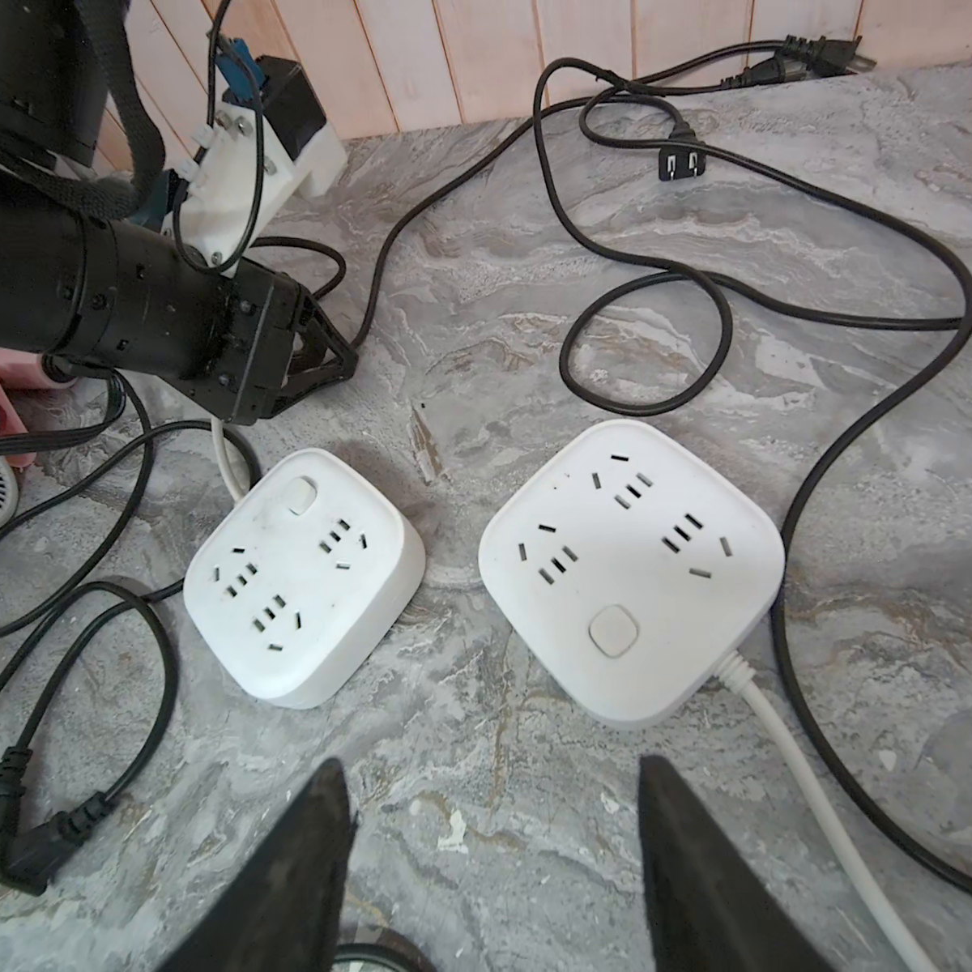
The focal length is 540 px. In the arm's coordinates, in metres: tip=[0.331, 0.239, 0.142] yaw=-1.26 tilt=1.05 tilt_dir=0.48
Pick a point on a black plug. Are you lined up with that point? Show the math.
Black plug: at (28, 855)
Where the gripper would land if lowered vertically: (599, 819)
Error right in the picture ≈ -0.240 m
Error up in the picture ≈ -0.013 m
Picture right, in the arm's axes = (cos(yaw), sin(yaw)) = (cos(-1.26), sin(-1.26)) = (0.306, -0.952)
Picture up, in the arm's axes = (-sin(yaw), cos(yaw)) = (0.952, 0.306)
Move = error right × picture right + error up × picture up = -0.240 × (0.306, -0.952) + (-0.013) × (0.952, 0.306) = (-0.086, 0.225) m
New position = tip + move = (0.331, 0.239) + (-0.086, 0.225) = (0.245, 0.464) m
Length of the move = √((-0.086)² + 0.225²) = 0.241 m
Lined up (within 0.02 m)? 0.241 ≥ 0.02, so no
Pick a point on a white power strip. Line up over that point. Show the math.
White power strip: at (304, 572)
Where the gripper would land if lowered vertically: (599, 819)
Error right in the picture ≈ -0.122 m
Error up in the picture ≈ 0.091 m
Picture right, in the arm's axes = (cos(yaw), sin(yaw)) = (cos(-1.26), sin(-1.26)) = (0.306, -0.952)
Picture up, in the arm's axes = (-sin(yaw), cos(yaw)) = (0.952, 0.306)
Move = error right × picture right + error up × picture up = -0.122 × (0.306, -0.952) + 0.091 × (0.952, 0.306) = (0.049, 0.144) m
New position = tip + move = (0.331, 0.239) + (0.049, 0.144) = (0.380, 0.383) m
Length of the move = √(0.049² + 0.144²) = 0.152 m
Already lined up (within 0.02 m)? 0.152 ≥ 0.02, so no
